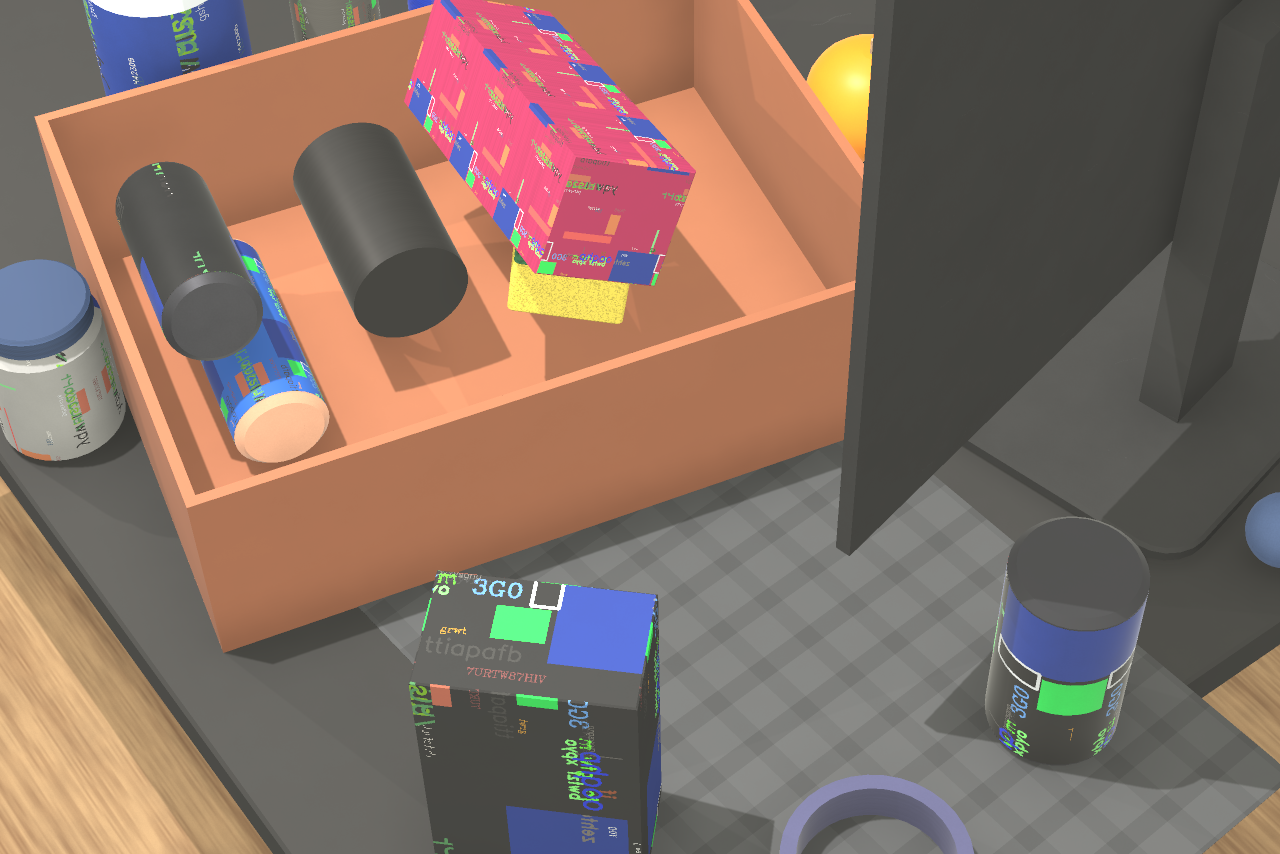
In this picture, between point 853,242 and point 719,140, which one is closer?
point 853,242

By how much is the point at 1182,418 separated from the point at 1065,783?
9.55 inches

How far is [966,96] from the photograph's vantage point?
970 mm

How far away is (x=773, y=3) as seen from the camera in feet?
5.204

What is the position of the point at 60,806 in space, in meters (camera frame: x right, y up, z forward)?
(-0.450, -0.295, 1.903)

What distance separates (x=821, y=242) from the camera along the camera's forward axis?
1.400m

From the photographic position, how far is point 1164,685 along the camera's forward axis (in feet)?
4.065

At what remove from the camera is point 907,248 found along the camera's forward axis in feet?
3.286

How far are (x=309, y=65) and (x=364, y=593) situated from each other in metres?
0.319

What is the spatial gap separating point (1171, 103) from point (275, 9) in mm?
664

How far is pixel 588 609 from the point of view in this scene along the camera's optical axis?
1074mm

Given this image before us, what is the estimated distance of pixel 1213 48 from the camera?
116.0cm

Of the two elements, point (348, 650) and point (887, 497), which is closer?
point (887, 497)

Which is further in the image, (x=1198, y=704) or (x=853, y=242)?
(x=853, y=242)

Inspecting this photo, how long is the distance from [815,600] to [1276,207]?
15.95 inches

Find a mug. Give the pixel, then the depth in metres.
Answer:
(379, 230), 1.313 metres

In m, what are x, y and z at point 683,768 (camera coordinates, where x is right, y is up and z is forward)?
(0.021, -0.169, 1.212)

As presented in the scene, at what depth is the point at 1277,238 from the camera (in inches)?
56.76

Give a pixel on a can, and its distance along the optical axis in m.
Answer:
(188,262), 1.266 m
